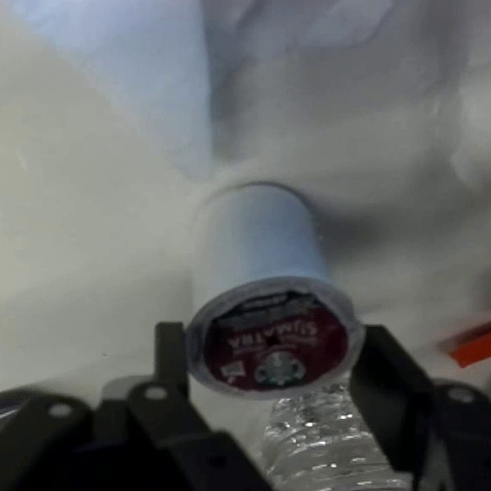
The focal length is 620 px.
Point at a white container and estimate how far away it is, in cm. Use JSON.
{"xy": [259, 235], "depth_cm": 16.5}
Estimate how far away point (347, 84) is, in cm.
16.3
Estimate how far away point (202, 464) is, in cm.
9.5
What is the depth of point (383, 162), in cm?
18.2
